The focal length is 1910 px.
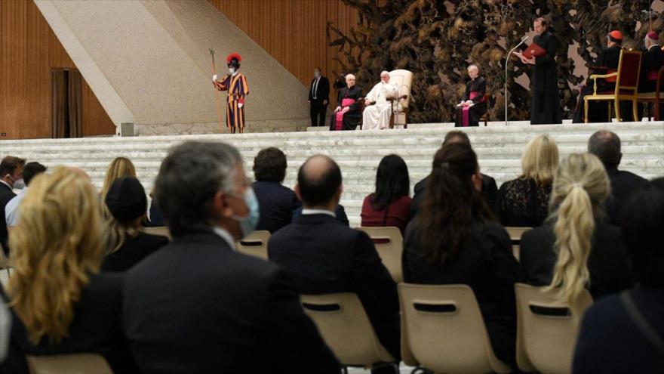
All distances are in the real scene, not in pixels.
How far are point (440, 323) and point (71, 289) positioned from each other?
2.36 m

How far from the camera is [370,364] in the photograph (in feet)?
23.0

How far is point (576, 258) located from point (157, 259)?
225 cm

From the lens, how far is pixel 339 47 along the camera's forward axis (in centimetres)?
3987

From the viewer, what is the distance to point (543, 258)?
6.30 m

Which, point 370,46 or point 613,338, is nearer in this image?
point 613,338

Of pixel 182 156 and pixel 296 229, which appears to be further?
pixel 296 229

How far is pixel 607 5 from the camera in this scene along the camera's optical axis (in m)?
28.1

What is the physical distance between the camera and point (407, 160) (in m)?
20.3

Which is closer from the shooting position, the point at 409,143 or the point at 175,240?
the point at 175,240

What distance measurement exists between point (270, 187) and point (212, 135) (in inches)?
652

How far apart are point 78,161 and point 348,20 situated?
14.2 meters

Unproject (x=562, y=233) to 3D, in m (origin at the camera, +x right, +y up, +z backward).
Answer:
(0.71, -0.14, -5.89)

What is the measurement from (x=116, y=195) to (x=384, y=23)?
2883cm

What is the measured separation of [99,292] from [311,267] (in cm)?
237

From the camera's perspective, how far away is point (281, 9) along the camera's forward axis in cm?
4072

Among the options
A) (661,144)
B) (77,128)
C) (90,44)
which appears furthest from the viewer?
(77,128)

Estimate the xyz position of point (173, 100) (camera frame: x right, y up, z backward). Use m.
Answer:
(-2.82, 1.54, -34.03)

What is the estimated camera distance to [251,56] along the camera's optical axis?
36.2 meters

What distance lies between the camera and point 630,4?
27.0 metres

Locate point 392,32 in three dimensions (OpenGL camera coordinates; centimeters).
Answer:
(112, 284, -3519)

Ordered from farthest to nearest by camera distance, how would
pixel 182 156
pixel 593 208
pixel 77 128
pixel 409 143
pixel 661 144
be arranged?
pixel 77 128, pixel 409 143, pixel 661 144, pixel 593 208, pixel 182 156

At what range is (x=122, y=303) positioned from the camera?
13.9 ft
